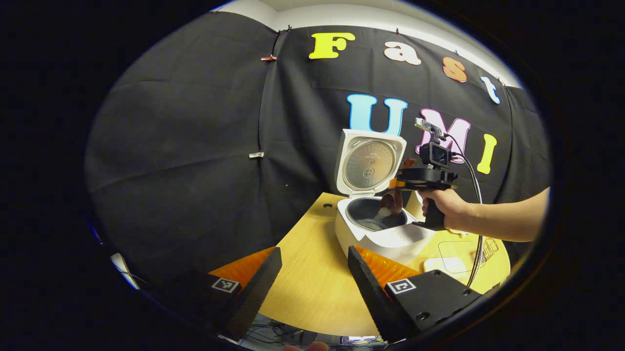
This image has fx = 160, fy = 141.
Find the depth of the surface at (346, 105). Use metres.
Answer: roughly 0.738 meters
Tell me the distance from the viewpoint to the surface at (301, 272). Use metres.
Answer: roughly 0.367 meters
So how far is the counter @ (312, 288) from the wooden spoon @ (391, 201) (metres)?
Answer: roughly 0.359 meters
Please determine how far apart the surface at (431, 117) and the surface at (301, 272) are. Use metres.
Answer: roughly 0.989 meters
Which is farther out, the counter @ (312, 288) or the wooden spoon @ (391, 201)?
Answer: the wooden spoon
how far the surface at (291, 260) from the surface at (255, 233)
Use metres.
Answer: roughly 0.665 meters
